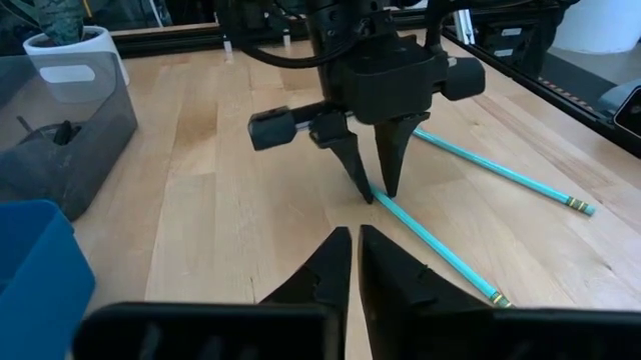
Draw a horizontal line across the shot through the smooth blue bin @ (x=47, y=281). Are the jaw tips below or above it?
In the shot, the jaw tips are above the smooth blue bin @ (x=47, y=281).
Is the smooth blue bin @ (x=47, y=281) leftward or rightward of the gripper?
It's left for the smooth blue bin @ (x=47, y=281).
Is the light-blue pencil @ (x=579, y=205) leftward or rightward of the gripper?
It's right for the light-blue pencil @ (x=579, y=205).
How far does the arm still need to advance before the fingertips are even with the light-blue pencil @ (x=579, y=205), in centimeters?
15.4 centimeters from the fingertips.
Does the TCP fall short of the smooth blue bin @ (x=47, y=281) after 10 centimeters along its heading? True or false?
False.
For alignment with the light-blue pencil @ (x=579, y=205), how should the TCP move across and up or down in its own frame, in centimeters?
Go 20.7 centimeters to the right and 5.6 centimeters down.
